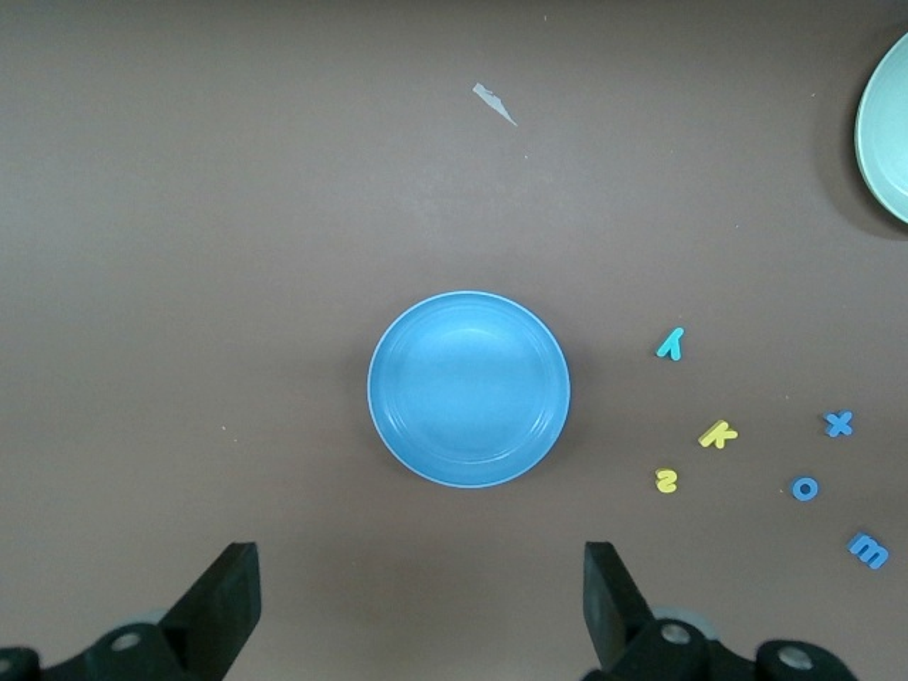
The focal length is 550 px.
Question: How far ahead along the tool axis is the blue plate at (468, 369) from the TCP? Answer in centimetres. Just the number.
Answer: 39.1

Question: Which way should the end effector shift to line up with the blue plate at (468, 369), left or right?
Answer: right

